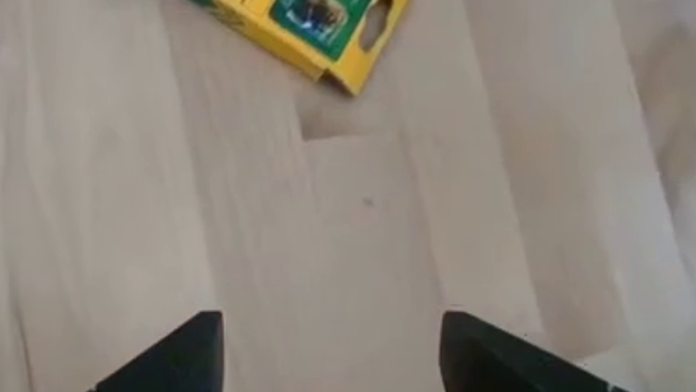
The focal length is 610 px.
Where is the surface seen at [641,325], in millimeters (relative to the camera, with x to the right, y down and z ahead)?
(137, 62, 298)

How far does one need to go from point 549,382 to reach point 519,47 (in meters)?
0.250

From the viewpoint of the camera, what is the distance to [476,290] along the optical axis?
0.869 ft

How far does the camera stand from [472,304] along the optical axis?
0.263m

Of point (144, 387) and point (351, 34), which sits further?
point (351, 34)

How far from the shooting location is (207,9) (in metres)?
0.242

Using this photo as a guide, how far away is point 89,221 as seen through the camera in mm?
206

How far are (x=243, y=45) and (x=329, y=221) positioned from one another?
0.078 m

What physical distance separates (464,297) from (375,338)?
0.147 ft

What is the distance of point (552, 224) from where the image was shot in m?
0.290

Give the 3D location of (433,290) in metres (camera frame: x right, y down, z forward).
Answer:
(0.035, 0.039, 0.256)

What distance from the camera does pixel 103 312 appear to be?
201 mm

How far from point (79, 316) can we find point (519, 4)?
0.247 m

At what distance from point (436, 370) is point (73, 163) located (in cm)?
16.2

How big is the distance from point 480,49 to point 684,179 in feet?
0.429

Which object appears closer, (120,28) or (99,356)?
(99,356)

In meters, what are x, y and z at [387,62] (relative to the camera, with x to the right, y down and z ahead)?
(0.016, -0.058, 0.272)

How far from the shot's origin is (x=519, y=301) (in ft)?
0.895

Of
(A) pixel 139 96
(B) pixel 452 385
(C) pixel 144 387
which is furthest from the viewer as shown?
(A) pixel 139 96

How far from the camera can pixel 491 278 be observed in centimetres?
26.9

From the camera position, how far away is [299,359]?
226 mm

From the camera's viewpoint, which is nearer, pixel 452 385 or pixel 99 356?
pixel 452 385

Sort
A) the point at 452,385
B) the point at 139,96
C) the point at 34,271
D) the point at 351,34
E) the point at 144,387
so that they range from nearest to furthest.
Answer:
the point at 144,387, the point at 452,385, the point at 34,271, the point at 139,96, the point at 351,34
